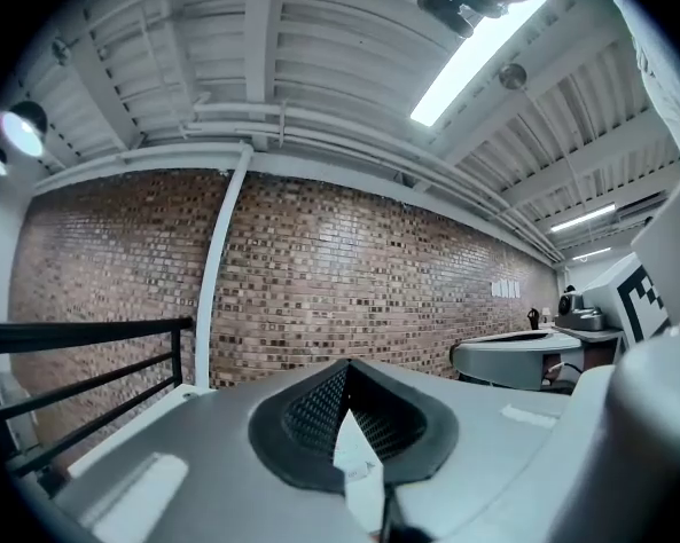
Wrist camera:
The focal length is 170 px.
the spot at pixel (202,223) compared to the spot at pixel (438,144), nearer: The spot at pixel (202,223)
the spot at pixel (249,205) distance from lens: 141 cm
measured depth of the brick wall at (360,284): 154 cm
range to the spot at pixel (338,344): 138 cm
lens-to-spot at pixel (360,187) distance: 176 cm
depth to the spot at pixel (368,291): 155 cm
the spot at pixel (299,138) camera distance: 133 cm
